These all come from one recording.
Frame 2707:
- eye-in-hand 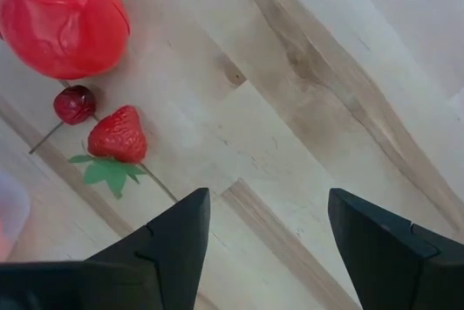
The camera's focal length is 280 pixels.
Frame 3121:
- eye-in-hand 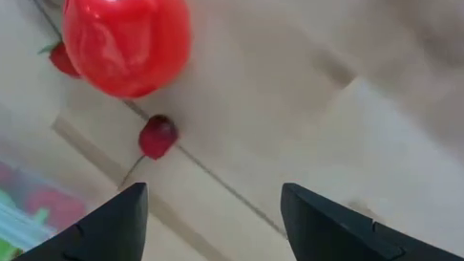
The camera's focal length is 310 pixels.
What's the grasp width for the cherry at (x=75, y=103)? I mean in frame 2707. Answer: Approximately 2.2cm
